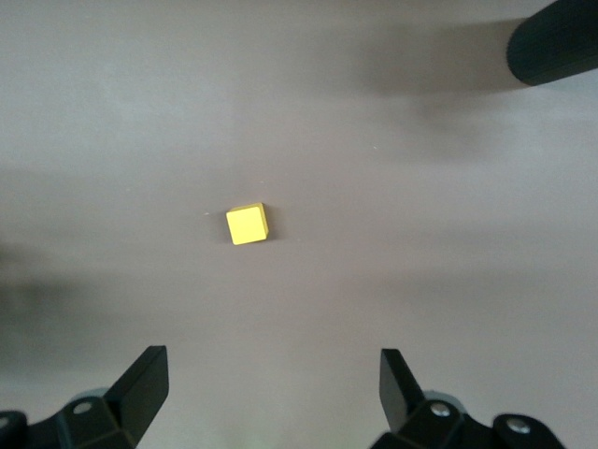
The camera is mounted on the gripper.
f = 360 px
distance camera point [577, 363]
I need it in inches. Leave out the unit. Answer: 24.6
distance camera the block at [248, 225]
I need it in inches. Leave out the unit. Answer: 21.1
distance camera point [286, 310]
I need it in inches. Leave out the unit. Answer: 24.2
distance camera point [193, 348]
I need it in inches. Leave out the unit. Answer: 24.9
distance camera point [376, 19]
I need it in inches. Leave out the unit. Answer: 20.6
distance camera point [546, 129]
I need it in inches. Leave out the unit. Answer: 21.6
